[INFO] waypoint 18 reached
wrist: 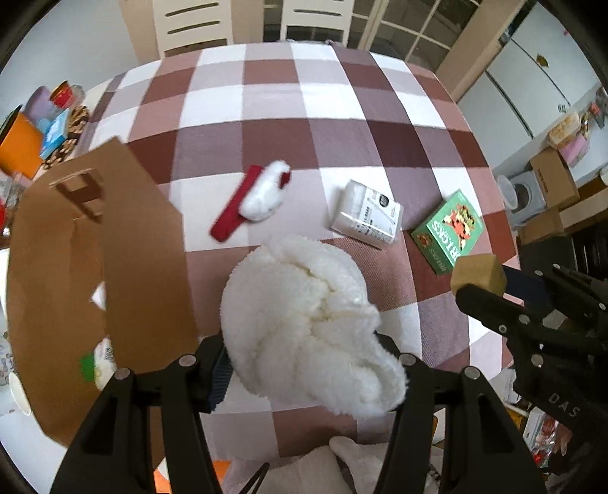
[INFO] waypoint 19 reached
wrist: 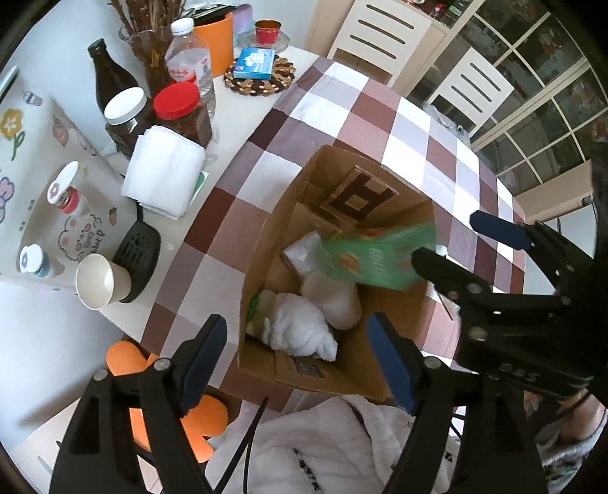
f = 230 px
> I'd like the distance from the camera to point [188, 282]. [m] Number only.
0.287
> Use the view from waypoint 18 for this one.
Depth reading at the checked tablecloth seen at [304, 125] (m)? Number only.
0.296
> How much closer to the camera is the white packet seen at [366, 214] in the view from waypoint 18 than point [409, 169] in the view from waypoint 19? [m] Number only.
0.163
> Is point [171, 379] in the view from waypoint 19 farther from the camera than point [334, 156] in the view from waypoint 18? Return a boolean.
False
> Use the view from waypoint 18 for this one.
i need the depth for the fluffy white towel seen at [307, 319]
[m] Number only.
0.092
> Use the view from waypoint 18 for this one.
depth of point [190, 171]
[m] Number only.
0.260
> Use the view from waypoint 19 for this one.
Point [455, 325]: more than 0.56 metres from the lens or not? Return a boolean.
False
